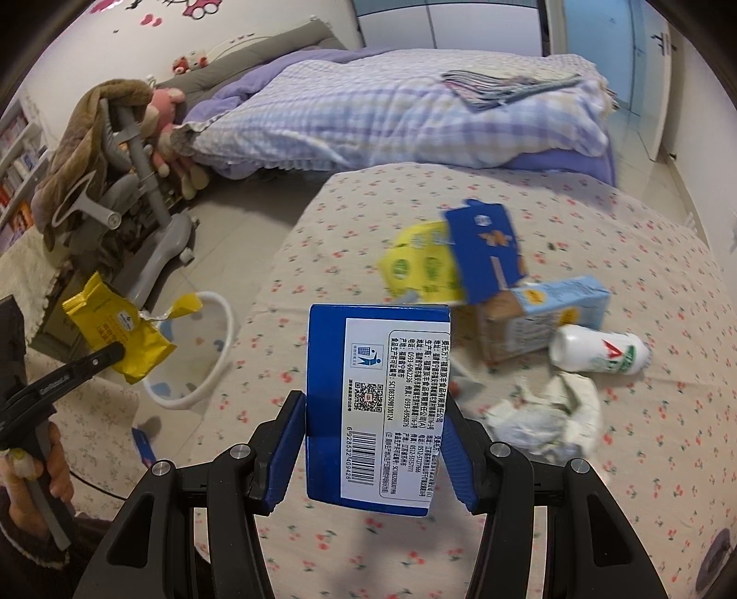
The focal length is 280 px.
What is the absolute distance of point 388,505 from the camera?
0.103 m

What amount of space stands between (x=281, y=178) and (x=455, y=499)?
139.0cm

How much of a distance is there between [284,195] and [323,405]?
3.874 feet

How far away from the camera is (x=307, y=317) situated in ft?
0.973

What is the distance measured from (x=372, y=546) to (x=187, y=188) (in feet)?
5.800

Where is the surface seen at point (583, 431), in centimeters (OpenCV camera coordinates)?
(13.8, 6.9, 13.7)

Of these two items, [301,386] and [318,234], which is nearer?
[301,386]

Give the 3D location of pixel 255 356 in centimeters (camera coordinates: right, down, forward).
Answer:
(-12.6, 3.5, 29.3)

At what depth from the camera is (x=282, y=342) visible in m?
0.289

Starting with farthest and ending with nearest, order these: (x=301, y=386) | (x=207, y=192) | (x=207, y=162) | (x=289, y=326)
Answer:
(x=207, y=192) > (x=207, y=162) > (x=289, y=326) > (x=301, y=386)

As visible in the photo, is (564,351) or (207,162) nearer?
(564,351)

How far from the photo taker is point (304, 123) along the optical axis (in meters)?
0.568

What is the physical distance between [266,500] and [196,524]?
25.6 centimetres

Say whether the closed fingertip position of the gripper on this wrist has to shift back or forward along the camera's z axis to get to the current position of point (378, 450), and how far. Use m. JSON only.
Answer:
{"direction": "back", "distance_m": 0.024}

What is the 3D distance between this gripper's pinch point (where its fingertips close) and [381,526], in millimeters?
127

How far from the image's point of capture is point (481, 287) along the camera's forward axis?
0.197 meters

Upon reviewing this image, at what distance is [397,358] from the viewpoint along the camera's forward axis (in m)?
0.104

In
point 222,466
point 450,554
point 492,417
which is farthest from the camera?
point 492,417

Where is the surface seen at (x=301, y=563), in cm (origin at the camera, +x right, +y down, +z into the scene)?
(-5.6, 19.4, 16.6)

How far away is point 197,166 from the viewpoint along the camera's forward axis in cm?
114.8

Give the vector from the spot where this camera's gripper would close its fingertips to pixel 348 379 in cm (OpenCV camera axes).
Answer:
(-1.0, -1.5, -2.0)

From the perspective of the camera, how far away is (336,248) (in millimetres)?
344

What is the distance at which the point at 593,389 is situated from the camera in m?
0.153

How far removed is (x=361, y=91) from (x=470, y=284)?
560 mm

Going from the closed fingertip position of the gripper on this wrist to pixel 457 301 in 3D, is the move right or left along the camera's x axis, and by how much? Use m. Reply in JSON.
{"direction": "right", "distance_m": 0.068}

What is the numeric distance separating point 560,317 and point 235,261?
0.988 meters

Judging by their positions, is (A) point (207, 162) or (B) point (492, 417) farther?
(A) point (207, 162)
